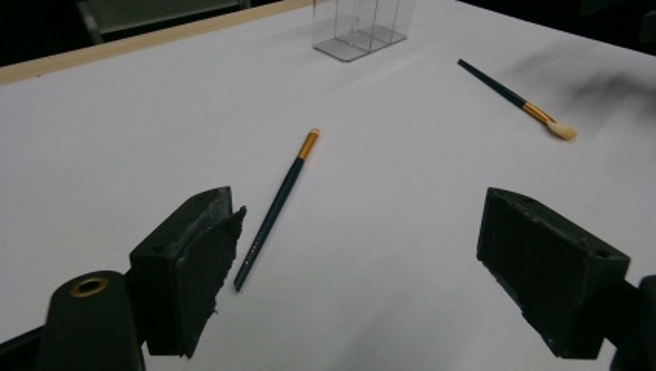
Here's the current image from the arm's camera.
### Nearer to camera: the spot at pixel x=293, y=204, or the spot at pixel x=229, y=44?
the spot at pixel x=293, y=204

### What is the distance between the camera and the slim brush @ x=276, y=209, in centimeters?
roughly 22.0 cm

### What's the distance to the spot at pixel x=166, y=37 from the camera position, in centimeters?
roughly 45.8 cm

### Tell me if the spot at pixel x=305, y=285 is beyond 30 cm from the camera. True or false?
false

